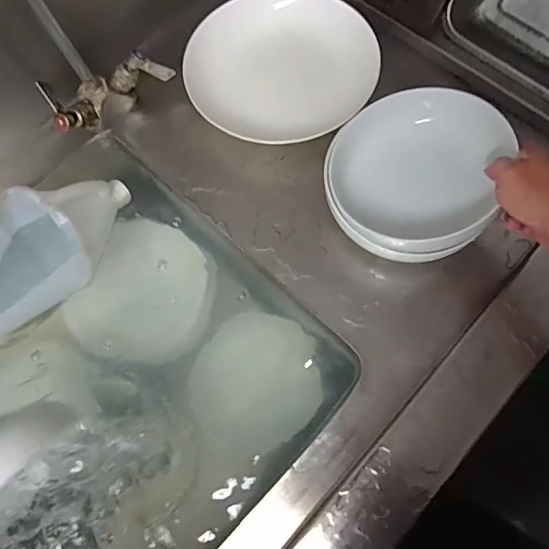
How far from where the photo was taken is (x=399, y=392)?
52.6cm

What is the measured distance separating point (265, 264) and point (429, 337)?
0.211 meters

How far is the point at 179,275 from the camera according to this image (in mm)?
727

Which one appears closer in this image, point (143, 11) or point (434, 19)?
point (434, 19)

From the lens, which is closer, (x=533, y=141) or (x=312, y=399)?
(x=533, y=141)

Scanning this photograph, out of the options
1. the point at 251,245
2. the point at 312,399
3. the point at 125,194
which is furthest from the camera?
the point at 312,399

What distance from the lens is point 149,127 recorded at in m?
0.696

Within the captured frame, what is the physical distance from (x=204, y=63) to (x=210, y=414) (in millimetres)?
494

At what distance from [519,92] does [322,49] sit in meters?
0.262

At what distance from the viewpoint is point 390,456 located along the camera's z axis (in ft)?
1.573

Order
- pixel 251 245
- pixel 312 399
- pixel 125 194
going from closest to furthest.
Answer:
pixel 251 245 → pixel 125 194 → pixel 312 399

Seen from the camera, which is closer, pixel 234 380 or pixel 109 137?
pixel 109 137

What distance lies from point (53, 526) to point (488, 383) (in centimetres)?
47.1

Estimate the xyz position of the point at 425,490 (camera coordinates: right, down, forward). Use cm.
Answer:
(15.2, 21.5, 47.6)

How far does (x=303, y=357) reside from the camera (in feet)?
2.419

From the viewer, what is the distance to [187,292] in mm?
732

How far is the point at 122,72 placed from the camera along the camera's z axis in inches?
24.32

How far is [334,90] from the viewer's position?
0.618 m

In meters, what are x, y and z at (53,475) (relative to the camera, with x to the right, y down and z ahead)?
(-0.238, 0.217, 0.536)

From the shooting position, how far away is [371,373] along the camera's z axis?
1.744ft

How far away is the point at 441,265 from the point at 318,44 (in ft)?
1.051

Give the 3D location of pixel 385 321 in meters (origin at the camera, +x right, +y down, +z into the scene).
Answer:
(0.131, 0.054, 0.553)

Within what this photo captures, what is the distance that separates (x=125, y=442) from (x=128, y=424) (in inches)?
0.73
